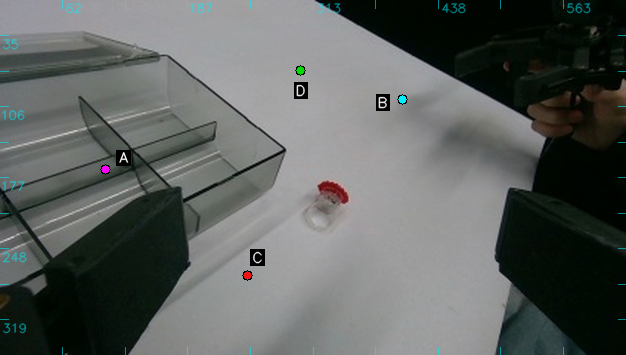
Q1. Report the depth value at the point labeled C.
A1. 7.1 in.

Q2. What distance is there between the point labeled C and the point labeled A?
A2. 3.9 in.

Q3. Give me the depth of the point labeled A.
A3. 7.0 in.

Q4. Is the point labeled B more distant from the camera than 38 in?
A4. No.

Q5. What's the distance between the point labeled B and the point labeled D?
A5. 5.4 in.

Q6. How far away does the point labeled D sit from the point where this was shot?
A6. 15.2 in.

